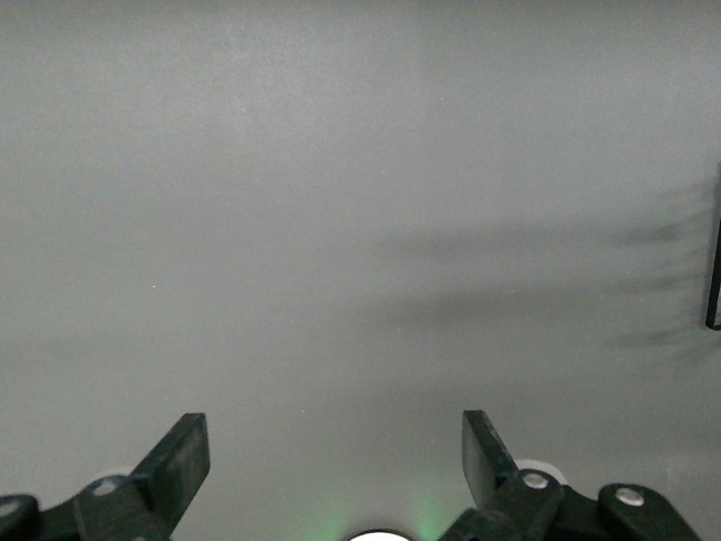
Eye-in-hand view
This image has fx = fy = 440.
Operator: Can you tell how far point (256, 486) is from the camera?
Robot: 65.9 centimeters
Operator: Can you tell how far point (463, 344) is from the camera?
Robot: 59.2 centimeters
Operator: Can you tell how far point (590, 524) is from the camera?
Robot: 9.7 centimeters
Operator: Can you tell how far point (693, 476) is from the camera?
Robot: 65.9 centimeters
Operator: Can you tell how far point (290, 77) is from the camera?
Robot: 49.2 centimeters
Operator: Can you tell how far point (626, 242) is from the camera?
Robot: 55.3 centimeters
